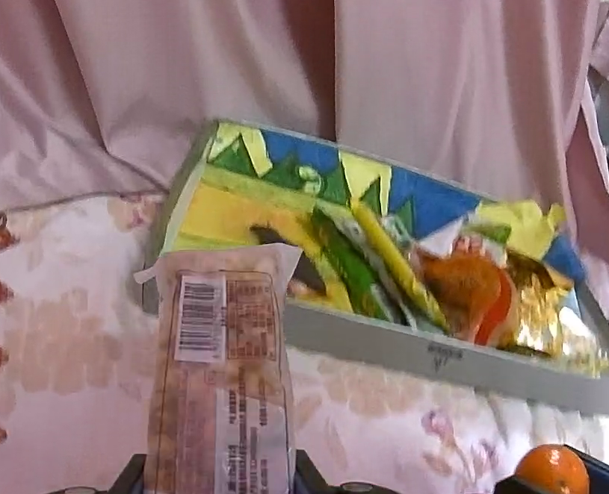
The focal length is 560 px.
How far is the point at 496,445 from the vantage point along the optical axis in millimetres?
313

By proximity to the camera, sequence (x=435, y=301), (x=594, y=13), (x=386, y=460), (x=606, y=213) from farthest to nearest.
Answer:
(x=606, y=213) → (x=594, y=13) → (x=435, y=301) → (x=386, y=460)

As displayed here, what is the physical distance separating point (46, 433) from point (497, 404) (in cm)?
27.4

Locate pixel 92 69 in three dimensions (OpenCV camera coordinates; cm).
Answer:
(-16.1, -14.6, 40.1)

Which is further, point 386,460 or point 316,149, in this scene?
point 316,149

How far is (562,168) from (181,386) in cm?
49.3

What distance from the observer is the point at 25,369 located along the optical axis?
0.253 m

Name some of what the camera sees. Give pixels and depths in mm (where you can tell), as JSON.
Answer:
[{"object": "long clear-wrapped snack bar", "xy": [220, 404]}, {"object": "grey tray", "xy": [439, 355], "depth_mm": 326}]

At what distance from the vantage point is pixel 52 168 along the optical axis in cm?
40.1

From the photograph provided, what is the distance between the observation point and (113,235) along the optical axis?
0.361m

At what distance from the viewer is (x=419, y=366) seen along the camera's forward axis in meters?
0.332

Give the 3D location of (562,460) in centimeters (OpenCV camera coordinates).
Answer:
(10.5, 7.9, 19.0)

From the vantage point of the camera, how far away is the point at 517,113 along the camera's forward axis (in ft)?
1.712

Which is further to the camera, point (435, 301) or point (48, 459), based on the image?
point (435, 301)

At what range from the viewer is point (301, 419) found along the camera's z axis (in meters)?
0.287

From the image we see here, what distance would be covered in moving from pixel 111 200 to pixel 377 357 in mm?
224

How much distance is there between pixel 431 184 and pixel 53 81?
0.360 metres

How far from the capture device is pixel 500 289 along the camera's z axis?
1.144 feet
